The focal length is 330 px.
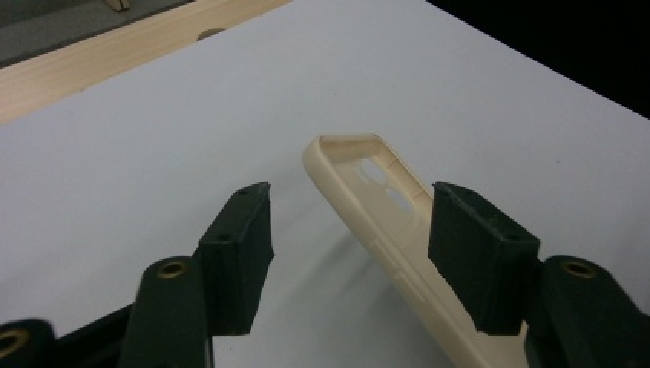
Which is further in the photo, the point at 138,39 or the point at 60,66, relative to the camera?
the point at 138,39

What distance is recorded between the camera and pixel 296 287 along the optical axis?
21.7cm

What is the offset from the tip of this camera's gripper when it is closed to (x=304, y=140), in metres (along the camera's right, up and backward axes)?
(-0.027, 0.045, -0.171)

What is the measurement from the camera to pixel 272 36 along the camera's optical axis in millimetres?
358

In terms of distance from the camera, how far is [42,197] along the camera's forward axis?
0.229m

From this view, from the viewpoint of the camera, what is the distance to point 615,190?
292 mm

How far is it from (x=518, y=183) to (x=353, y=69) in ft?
0.623

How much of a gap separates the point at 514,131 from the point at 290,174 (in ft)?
0.727

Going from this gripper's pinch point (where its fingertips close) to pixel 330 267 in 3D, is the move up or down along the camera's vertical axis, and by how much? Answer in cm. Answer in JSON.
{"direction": "down", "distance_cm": 4.9}

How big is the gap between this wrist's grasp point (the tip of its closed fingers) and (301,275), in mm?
123

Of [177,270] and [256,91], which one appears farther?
[256,91]

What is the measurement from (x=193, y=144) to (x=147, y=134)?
39mm

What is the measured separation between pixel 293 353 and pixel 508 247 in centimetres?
16.1

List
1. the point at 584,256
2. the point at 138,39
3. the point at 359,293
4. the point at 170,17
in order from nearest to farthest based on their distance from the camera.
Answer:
the point at 359,293 → the point at 584,256 → the point at 138,39 → the point at 170,17

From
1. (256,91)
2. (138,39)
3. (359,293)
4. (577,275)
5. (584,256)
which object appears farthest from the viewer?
(138,39)

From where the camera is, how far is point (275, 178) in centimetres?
26.0

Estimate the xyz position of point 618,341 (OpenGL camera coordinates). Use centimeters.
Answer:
(4.5, -2.4, -5.0)

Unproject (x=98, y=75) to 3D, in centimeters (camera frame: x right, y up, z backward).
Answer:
(-22.3, 10.7, -32.5)

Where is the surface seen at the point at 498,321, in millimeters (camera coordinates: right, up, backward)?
(40, -32, -77)

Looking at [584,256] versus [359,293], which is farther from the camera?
[584,256]

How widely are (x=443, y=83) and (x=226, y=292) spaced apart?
0.336m

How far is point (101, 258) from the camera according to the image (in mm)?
211

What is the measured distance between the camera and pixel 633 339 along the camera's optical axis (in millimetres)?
51

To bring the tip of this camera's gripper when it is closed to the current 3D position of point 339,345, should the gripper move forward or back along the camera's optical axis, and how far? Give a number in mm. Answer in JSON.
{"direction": "forward", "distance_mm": 87}

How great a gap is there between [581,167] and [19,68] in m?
0.540

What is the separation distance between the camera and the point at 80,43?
0.348m

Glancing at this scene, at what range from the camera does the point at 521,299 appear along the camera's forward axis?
75 millimetres
